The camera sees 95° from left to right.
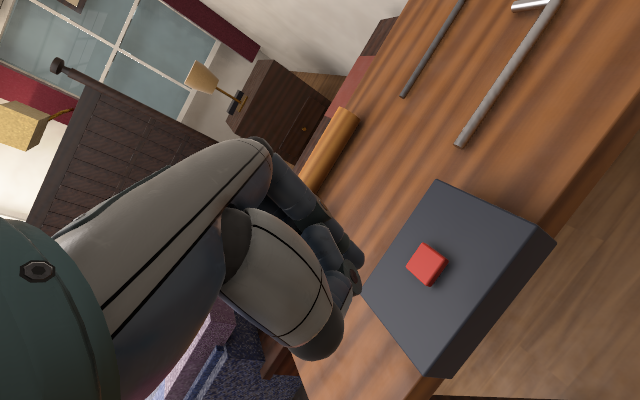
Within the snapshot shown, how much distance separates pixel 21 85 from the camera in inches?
102.28

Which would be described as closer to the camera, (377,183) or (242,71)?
(377,183)

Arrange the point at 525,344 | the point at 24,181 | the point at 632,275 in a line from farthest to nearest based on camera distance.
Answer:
the point at 24,181 → the point at 525,344 → the point at 632,275

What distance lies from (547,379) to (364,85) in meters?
0.894

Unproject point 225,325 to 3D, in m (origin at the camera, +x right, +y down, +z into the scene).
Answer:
(-0.272, 0.361, 0.851)

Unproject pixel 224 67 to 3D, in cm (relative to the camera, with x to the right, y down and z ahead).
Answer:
(-110.3, -153.0, 341.3)

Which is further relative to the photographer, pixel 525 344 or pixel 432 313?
pixel 525 344

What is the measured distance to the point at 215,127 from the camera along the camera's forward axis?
3.629 meters

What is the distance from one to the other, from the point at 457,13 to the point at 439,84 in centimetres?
11.4

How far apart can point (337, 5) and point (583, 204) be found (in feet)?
4.053

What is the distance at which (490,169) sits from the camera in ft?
0.952

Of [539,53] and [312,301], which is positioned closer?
[312,301]

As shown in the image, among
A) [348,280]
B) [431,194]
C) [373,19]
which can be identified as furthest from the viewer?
[373,19]

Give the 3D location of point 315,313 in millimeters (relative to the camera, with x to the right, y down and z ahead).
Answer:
(-1, 36, 93)

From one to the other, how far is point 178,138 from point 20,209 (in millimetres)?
2283

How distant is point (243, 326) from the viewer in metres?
0.984

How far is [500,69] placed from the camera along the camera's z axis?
325 millimetres

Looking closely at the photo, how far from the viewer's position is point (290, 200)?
139mm

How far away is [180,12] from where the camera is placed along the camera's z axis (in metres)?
2.830

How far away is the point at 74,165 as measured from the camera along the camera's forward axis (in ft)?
7.317

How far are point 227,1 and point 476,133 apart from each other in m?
2.659

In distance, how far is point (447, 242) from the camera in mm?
250

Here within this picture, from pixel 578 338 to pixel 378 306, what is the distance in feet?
2.706
